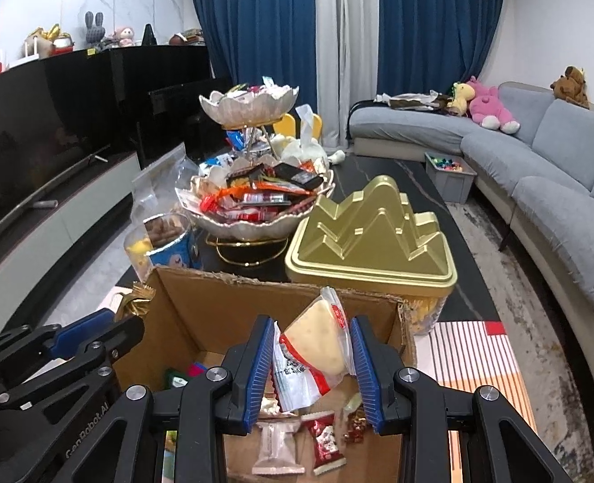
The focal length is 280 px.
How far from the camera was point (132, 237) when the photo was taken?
33.2 centimetres

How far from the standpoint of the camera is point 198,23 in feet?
6.468

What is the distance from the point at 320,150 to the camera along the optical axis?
0.720 meters

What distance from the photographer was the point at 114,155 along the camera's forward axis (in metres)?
1.417

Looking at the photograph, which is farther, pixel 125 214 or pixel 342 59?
pixel 342 59

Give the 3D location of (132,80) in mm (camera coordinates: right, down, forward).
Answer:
(-1114, -1071, 1374)

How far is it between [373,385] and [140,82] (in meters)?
2.117

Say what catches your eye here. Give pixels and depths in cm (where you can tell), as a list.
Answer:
- tabletop (398, 172)
- pale wedge-shaped snack (317, 343): 11.4 cm
- pinkish packet (279, 446): 20.4 cm

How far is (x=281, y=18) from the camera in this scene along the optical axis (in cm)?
179.8

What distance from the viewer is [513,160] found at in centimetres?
95.7

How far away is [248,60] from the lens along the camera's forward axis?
2055 millimetres

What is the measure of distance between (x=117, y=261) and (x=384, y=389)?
1455mm

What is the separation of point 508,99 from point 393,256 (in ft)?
7.891

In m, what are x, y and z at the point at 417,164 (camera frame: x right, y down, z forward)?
(0.419, -0.275, 0.883)

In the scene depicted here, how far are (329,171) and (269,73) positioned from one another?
210.5 centimetres

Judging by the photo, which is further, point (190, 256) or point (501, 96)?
point (501, 96)

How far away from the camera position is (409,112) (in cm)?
161.9

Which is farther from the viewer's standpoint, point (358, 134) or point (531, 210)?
point (358, 134)
